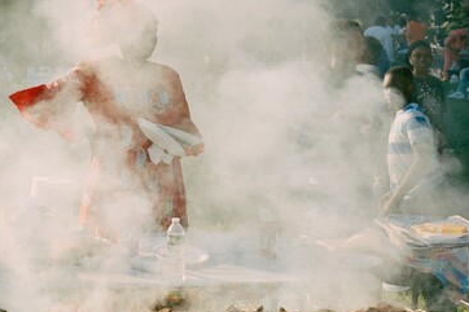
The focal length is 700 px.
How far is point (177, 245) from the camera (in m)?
3.363
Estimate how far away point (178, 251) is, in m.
3.438
